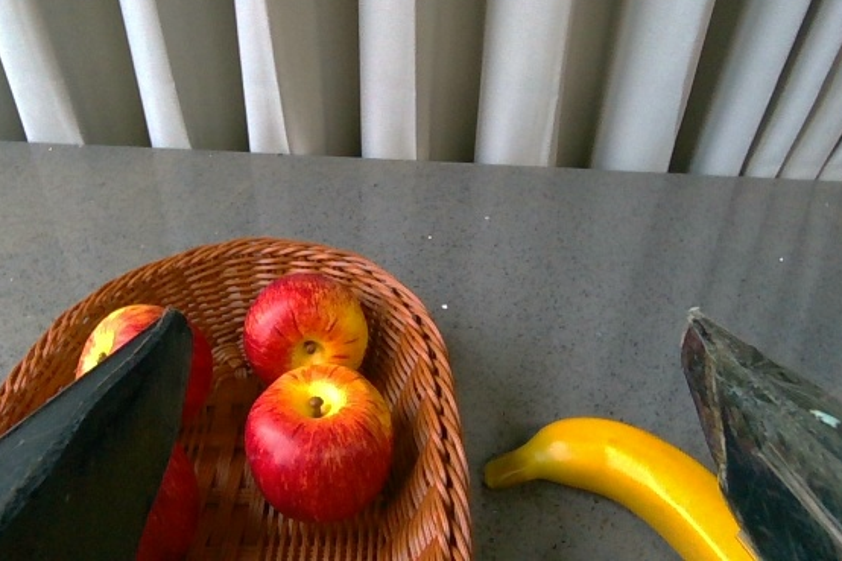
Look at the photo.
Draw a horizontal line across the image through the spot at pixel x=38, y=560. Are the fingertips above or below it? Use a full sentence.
In the image, the fingertips are above the spot at pixel x=38, y=560.
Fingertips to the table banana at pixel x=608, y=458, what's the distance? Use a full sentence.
The table banana at pixel x=608, y=458 lies roughly 27.9 centimetres from the fingertips.
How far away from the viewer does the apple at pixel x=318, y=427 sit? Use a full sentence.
Seen from the camera, the apple at pixel x=318, y=427 lies at a depth of 27.2 centimetres.
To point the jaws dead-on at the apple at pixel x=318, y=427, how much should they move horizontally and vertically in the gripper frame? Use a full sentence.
The gripper should go 3.5 centimetres to the left and 15.3 centimetres down.
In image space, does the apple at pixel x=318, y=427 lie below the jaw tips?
Yes.
